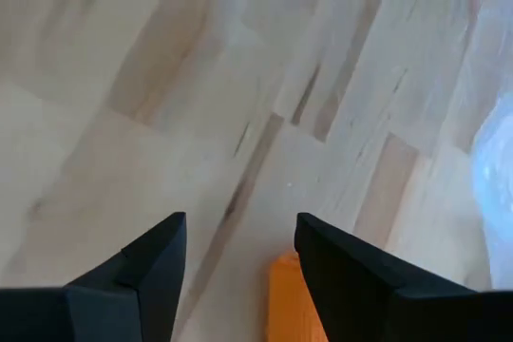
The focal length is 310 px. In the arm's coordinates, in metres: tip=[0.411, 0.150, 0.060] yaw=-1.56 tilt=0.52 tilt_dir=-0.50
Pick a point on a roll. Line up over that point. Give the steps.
Roll: at (294, 303)
Where the gripper would land: (200, 215)
Gap right in the picture ≈ 0.042 m
Gap up in the picture ≈ -0.043 m
Picture right, in the arm's axes = (cos(yaw), sin(yaw)) = (cos(-1.56), sin(-1.56)) = (0.011, -1.000)
Picture up, in the arm's axes = (-sin(yaw), cos(yaw)) = (1.000, 0.011)
Move = gap right × picture right + gap up × picture up = 0.042 × (0.011, -1.000) + (-0.043) × (1.000, 0.011) = (-0.043, -0.042) m
Goal = tip + move = (0.411, 0.150) + (-0.043, -0.042) = (0.368, 0.108) m
Length of the move = √((-0.043)² + (-0.042)²) = 0.060 m
Lined up to begin with (within 0.02 m)? 0.060 ≥ 0.02, so no
